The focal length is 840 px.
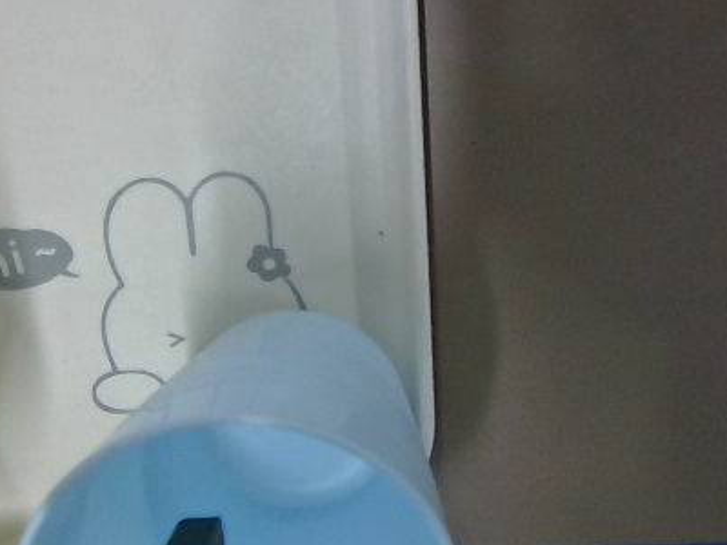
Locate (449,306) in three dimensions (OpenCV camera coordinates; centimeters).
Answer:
(2.3, 0.9, 22.0)

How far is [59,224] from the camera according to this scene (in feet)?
0.709

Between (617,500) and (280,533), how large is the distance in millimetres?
93

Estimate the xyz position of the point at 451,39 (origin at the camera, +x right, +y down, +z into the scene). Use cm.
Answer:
(2.1, -5.6, 20.0)

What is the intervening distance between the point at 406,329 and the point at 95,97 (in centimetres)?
9.5

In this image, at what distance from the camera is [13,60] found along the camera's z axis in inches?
8.06

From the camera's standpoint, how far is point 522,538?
0.785 feet

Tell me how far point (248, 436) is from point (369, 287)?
5.3 cm

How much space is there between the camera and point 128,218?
215 mm

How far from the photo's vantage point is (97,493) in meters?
0.168

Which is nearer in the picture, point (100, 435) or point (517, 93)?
point (517, 93)

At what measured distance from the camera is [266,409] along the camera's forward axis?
14.6 cm

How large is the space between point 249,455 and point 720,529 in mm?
134

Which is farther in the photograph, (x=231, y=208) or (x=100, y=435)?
(x=100, y=435)

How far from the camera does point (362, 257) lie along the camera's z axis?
21.5 cm

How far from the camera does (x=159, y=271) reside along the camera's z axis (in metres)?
0.219

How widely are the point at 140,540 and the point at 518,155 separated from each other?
124 millimetres

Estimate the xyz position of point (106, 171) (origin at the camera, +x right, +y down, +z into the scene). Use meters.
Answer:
(-0.063, -0.025, 0.212)

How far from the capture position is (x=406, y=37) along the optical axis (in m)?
0.196

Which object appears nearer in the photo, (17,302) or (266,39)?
(266,39)

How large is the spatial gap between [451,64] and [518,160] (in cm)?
2.9
